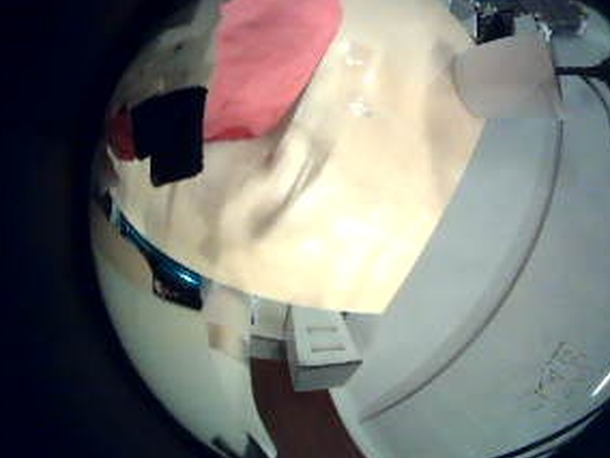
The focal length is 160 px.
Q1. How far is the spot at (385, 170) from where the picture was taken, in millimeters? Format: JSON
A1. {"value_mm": 226}

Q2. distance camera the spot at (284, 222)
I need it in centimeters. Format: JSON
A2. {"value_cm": 25.6}

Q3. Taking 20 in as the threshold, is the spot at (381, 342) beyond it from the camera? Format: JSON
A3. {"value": true}

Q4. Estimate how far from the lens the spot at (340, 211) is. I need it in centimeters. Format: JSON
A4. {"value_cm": 25.2}

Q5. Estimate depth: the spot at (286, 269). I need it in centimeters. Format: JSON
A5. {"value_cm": 28.9}

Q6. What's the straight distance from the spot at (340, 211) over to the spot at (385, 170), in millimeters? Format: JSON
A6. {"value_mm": 101}

